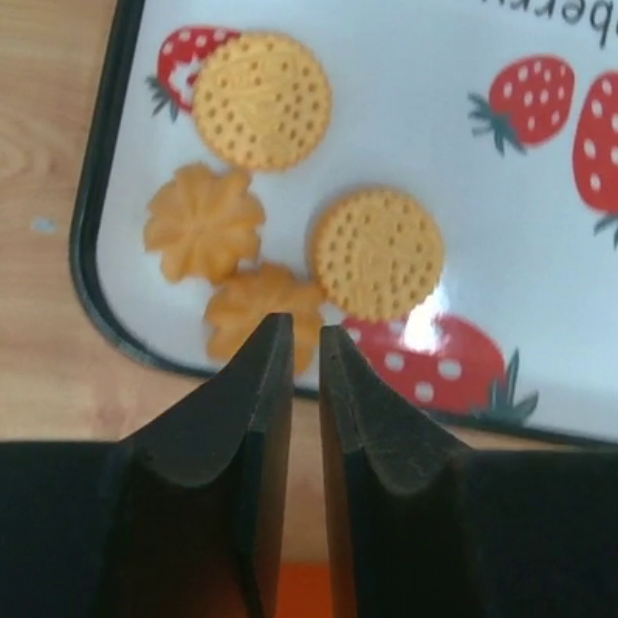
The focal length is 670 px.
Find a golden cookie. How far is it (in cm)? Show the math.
Location: (262, 95)
Opposite edges: (193, 96), (331, 107)
Size in the image = sqrt((331 - 193)^2 + (107 - 96)^2) = 138 px
Actual size: about 4.8 cm
Distance = focal length * actual size / size in the image = 670 * 4.8 / 138 = 23.3 cm
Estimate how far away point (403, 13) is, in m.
0.244
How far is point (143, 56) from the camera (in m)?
0.235
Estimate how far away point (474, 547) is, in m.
0.031
